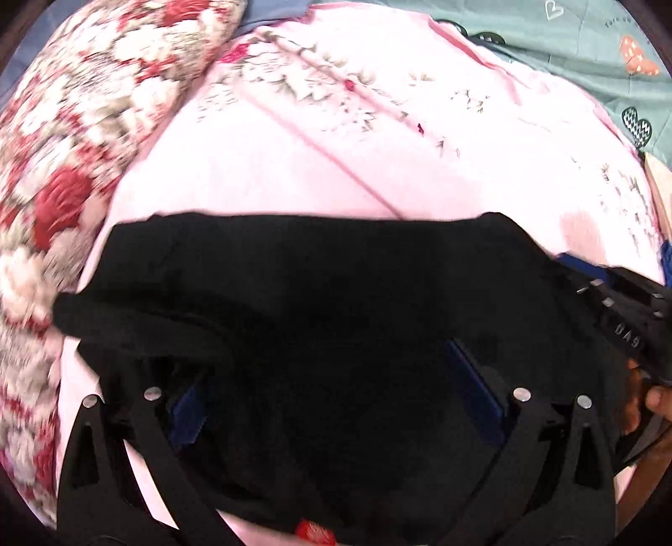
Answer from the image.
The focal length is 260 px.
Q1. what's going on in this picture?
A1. a gripper is reaching toward a dark piece of clothing or cloth laid out on pink floral fabric, with other patterned fabrics around it and another gripper and part of a hand at the right.

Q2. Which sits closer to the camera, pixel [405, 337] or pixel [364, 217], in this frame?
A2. pixel [405, 337]

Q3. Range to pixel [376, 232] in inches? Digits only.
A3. 6.5

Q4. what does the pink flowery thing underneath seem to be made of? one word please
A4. fabric

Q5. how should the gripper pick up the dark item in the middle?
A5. pinch an edge and lift gently

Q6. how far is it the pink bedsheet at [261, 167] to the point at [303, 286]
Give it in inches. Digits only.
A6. 4.5

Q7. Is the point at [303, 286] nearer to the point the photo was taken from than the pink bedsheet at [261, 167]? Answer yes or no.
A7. yes

